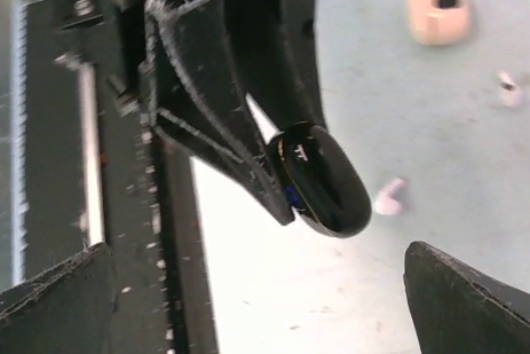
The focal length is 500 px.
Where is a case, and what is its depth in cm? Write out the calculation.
Pixel: (322, 178)
Edges: (285, 129), (355, 234)
Size in the image = √((355 − 285)² + (234 − 129)²) = 126 px
Physical size ≈ 5.2 cm
Depth = focal length × physical size / size in the image = 500 × 5.2 / 126 = 20.6 cm
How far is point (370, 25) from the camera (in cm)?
41.4
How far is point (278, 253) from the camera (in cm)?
36.8
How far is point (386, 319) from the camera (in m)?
0.338
